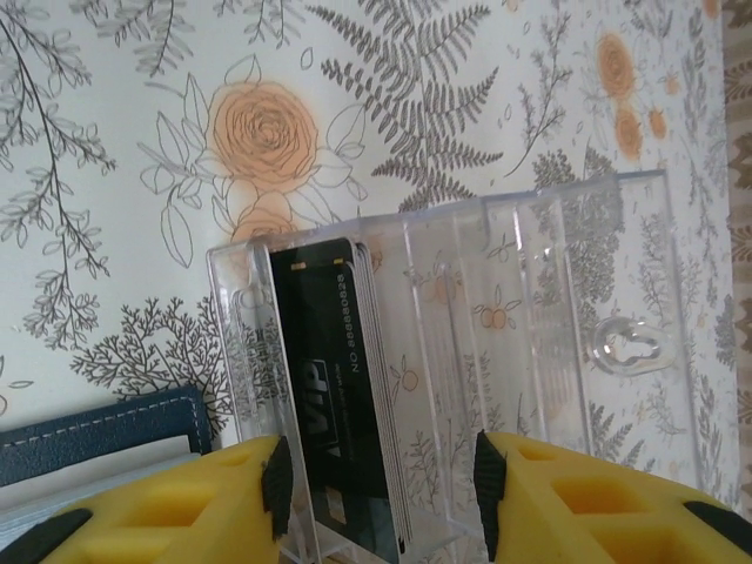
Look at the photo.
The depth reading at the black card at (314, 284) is 5.2 inches.
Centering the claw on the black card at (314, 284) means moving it 0.8 inches to the left and 0.6 inches up.
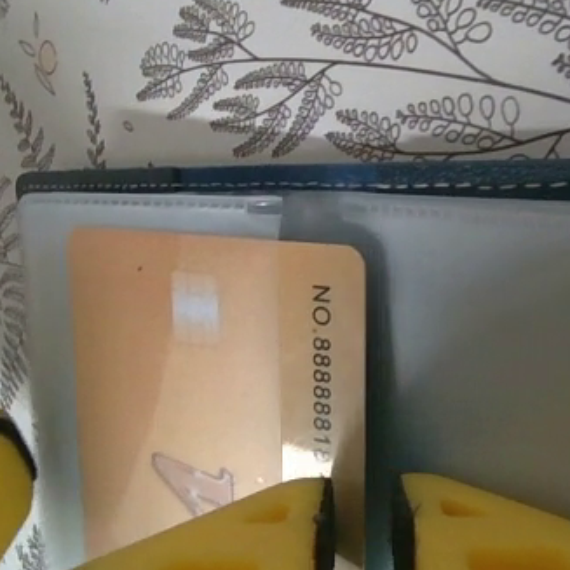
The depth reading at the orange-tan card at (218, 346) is 4.2 inches.
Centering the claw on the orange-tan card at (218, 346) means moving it 0.9 inches to the left and 0.5 inches up.
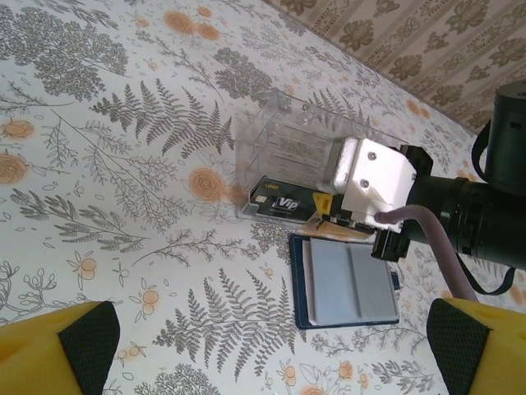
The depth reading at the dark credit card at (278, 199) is 13.8 inches.
